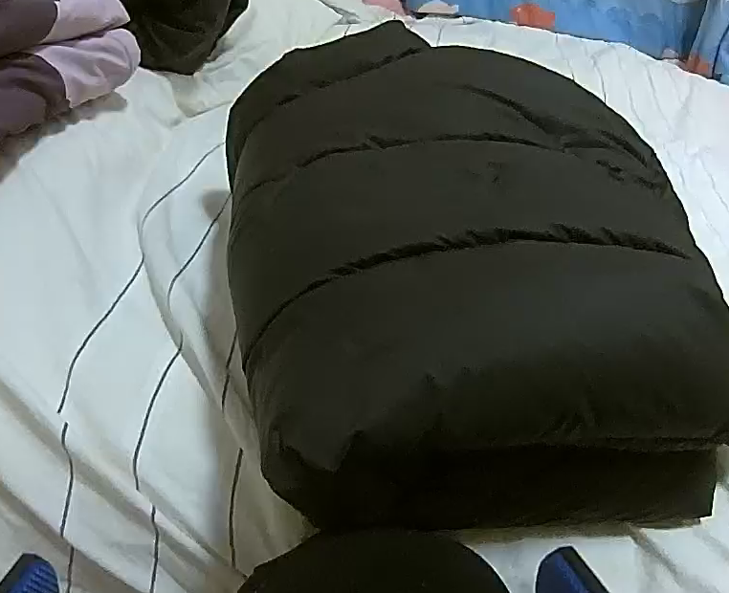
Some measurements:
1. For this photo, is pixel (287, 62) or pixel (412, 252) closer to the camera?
It's pixel (412, 252).
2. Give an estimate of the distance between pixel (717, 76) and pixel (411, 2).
Estimated: 26.0 inches.
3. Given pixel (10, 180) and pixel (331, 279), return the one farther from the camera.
Pixel (10, 180) is deeper.
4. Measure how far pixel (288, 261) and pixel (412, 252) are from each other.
Somewhere around 2.2 inches.
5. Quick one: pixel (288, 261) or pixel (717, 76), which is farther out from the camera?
I think pixel (717, 76).
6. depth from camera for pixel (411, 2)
It's about 44.8 inches away.
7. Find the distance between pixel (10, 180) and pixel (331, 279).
About 12.1 inches, straight-line.
